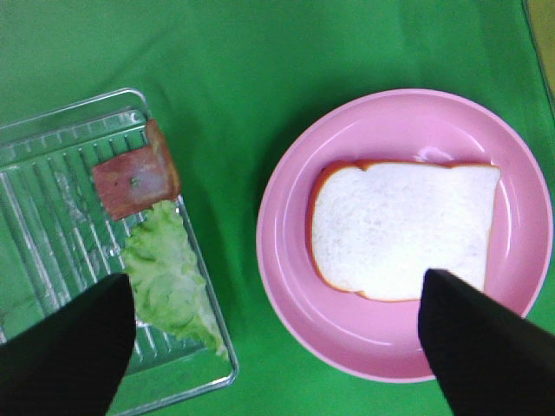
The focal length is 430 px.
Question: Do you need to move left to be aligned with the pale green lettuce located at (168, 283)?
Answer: yes

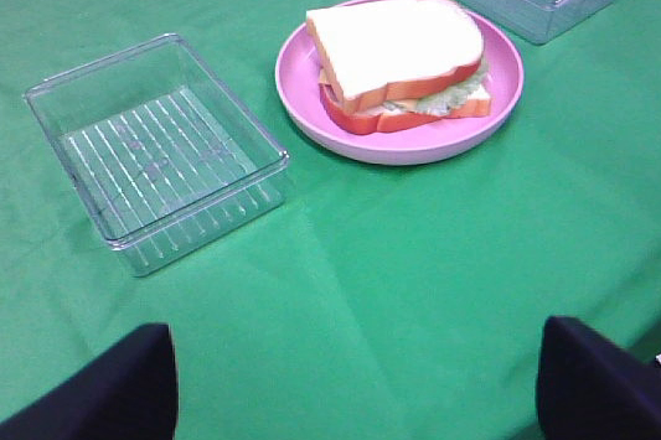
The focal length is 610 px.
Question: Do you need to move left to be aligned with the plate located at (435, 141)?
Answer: no

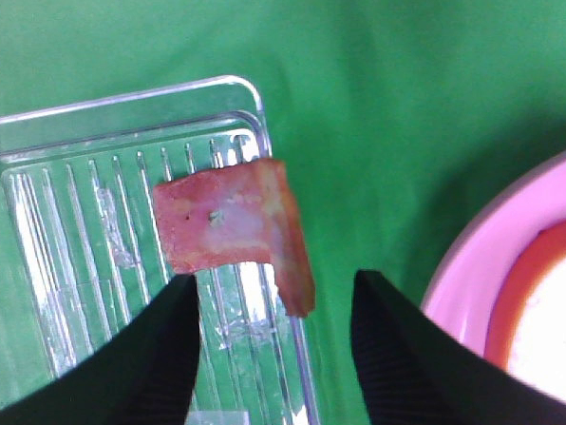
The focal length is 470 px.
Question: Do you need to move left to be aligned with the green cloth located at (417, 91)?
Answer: no

